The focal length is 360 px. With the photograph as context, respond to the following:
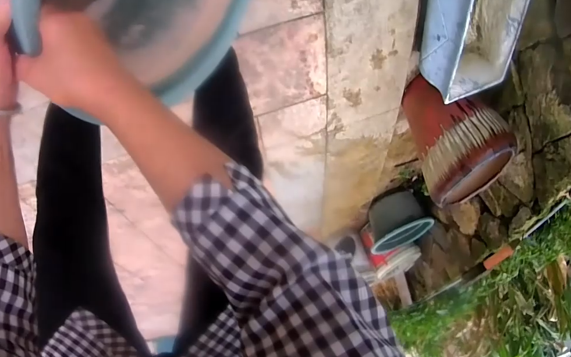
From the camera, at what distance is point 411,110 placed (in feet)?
3.729

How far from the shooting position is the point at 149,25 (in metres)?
0.531

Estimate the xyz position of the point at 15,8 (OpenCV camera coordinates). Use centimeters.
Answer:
(-21.4, -13.6, 20.5)

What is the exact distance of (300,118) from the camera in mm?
1090

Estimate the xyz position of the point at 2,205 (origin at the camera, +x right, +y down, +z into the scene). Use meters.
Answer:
(-0.234, 0.033, 0.234)

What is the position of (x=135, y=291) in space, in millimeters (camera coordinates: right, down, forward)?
(-878, 731, 2015)

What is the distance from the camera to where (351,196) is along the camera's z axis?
1743 mm

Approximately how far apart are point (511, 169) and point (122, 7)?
3.967ft

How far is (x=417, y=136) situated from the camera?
3.558 ft

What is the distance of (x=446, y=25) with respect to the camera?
0.767m

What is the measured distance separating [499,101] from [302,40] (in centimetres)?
68.8

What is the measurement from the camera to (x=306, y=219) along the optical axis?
1818mm

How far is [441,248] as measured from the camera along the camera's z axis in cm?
184.9

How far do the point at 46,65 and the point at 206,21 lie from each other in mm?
326

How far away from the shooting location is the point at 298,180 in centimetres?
144.0
